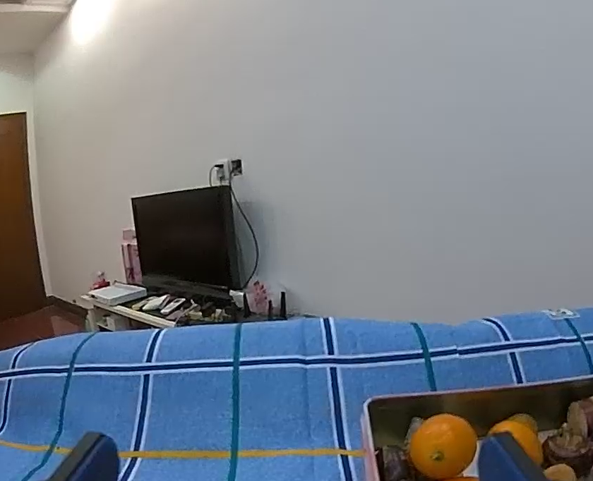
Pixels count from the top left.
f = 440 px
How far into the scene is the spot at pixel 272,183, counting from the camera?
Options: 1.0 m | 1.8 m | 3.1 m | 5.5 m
1.8 m
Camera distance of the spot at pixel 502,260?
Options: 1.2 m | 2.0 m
1.2 m
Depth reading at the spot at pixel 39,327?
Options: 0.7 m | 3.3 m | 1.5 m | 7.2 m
3.3 m
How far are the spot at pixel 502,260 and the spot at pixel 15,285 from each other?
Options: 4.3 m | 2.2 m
4.3 m
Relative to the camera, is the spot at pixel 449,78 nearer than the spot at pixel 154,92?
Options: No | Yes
Yes
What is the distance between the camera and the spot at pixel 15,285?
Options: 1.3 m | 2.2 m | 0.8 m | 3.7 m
3.7 m
